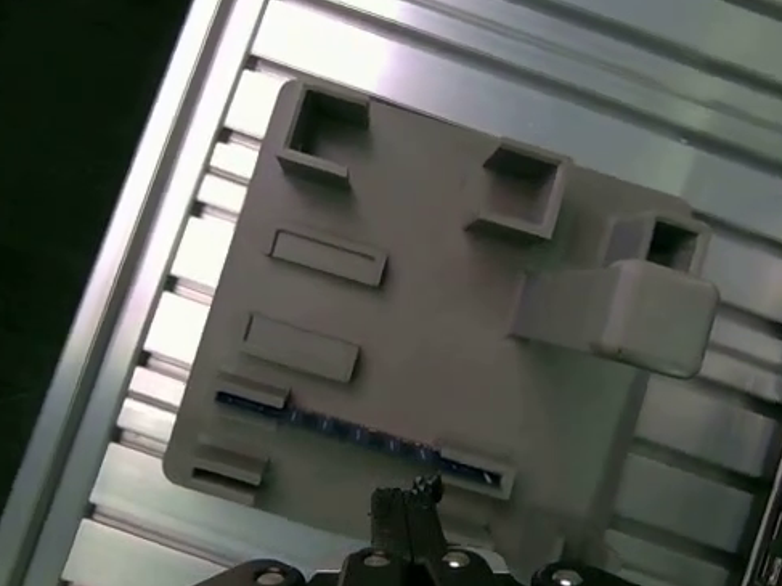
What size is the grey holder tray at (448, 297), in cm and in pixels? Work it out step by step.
True size ≈ 21.3 cm
Edges: (222, 274), (632, 399)
Size in pixels = √((632 − 222)² + (399 − 274)²) = 429 px
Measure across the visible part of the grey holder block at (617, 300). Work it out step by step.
True size ≈ 2.8 cm
Edges: (603, 357), (628, 261)
Size in pixels = √((628 − 603)² + (357 − 261)²) = 99 px
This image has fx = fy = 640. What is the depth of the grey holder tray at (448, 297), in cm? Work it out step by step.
Depth = focal length × true size / size in pixels = 640 × 21.3 / 429 = 31.8 cm
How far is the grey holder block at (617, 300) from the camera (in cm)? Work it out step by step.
Depth = focal length × true size / size in pixels = 640 × 2.8 / 99 = 18.1 cm
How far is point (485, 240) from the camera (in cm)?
31.6
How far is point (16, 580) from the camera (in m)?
0.31
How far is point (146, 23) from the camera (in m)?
1.16
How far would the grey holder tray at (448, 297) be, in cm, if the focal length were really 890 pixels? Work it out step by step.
Depth = focal length × true size / size in pixels = 890 × 21.3 / 429 = 44.2 cm
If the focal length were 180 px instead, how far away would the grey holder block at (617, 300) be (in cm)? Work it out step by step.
Depth = focal length × true size / size in pixels = 180 × 2.8 / 99 = 5.1 cm
